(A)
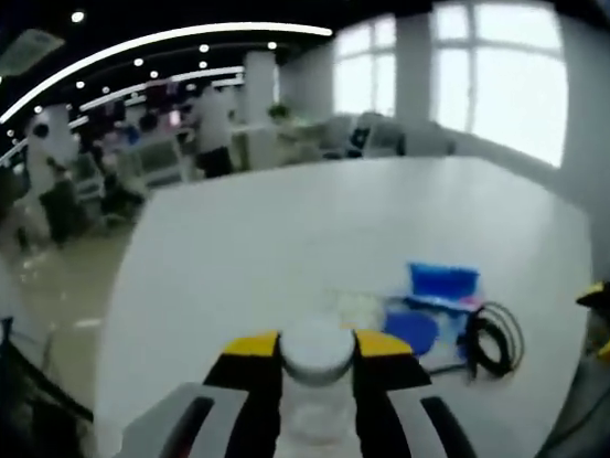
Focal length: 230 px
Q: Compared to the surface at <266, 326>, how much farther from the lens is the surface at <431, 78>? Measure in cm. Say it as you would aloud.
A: One hundred eighty-seven centimetres
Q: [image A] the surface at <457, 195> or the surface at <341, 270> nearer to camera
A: The surface at <341, 270>
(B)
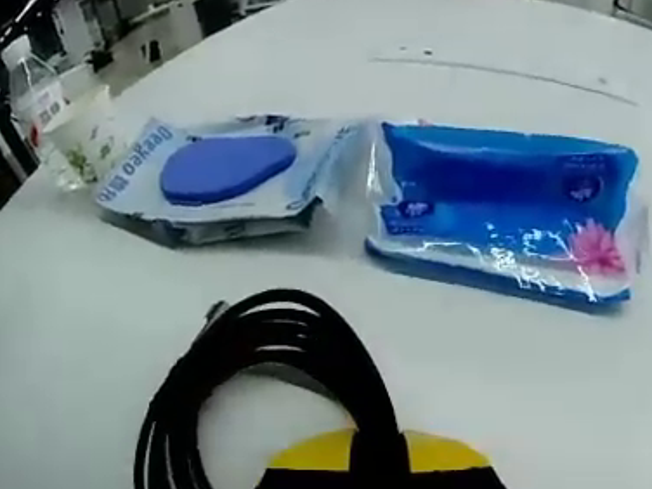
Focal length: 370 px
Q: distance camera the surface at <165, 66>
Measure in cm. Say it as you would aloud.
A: Fifty-nine centimetres
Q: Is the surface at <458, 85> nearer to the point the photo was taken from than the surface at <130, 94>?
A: Yes
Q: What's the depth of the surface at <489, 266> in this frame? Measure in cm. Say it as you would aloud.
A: Fifteen centimetres
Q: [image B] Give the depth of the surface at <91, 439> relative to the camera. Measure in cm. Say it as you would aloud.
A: Fourteen centimetres
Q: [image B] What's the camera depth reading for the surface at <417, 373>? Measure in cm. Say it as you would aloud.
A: Thirteen centimetres
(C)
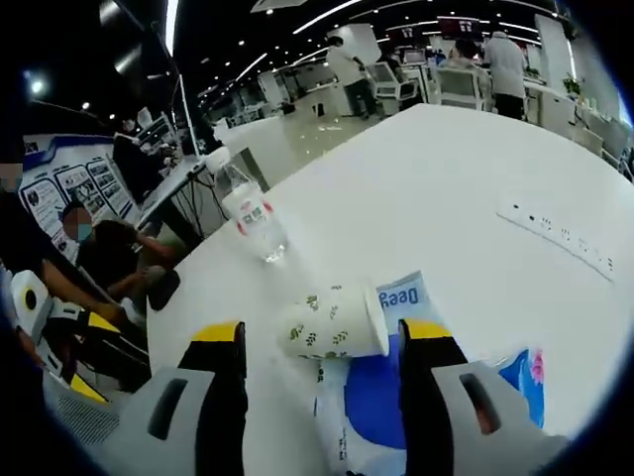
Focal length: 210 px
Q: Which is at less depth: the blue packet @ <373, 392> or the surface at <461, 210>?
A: The blue packet @ <373, 392>
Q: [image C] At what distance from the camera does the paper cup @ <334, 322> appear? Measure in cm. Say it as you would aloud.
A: Fourteen centimetres
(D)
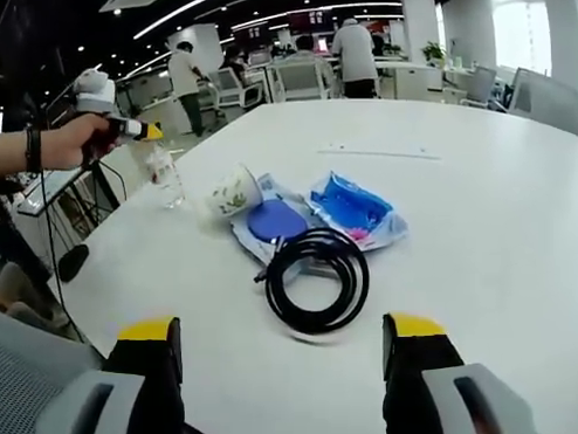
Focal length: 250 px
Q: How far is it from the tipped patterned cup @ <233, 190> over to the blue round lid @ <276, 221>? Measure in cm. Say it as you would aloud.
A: Eight centimetres
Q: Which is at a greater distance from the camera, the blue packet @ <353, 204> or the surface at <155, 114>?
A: The surface at <155, 114>
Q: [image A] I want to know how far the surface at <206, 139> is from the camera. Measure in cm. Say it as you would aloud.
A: Two hundred twenty-nine centimetres
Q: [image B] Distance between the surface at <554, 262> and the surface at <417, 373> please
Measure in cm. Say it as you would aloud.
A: Eight centimetres
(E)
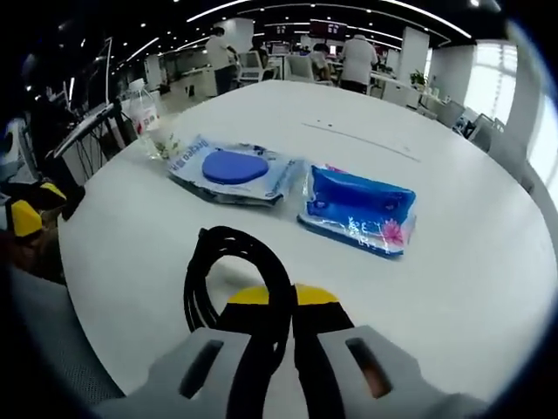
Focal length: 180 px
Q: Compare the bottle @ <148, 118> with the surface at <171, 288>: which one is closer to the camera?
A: The surface at <171, 288>
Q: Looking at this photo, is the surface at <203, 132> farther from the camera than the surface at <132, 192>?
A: Yes
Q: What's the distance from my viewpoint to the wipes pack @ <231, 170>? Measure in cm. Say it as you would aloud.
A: Twenty-five centimetres
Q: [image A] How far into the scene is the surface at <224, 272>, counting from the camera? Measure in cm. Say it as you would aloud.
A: Forty-two centimetres
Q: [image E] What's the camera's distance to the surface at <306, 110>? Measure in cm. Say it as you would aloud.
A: Forty-eight centimetres
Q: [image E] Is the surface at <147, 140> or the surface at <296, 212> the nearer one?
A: The surface at <296, 212>
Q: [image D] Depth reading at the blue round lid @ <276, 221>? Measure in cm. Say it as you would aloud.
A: Thirty-seven centimetres
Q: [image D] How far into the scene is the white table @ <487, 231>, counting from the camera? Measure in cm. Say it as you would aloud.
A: Twenty-eight centimetres
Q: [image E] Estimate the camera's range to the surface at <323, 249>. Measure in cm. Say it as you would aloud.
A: Nineteen centimetres
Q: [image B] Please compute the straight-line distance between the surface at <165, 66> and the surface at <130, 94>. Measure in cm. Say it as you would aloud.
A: Eleven centimetres
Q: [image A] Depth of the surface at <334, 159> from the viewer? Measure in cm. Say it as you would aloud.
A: Two hundred forty-four centimetres
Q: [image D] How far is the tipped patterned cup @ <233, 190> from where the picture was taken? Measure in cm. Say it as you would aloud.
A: Thirty-seven centimetres
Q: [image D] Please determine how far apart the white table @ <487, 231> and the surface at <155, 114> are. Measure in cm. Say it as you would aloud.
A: Five hundred sixty-six centimetres
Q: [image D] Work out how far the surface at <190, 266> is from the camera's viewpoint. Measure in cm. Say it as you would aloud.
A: Thirty-four centimetres
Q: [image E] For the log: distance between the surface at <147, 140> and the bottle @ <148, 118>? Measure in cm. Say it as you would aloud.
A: Five centimetres
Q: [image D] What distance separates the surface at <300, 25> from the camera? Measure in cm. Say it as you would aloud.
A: Two hundred fifty-one centimetres
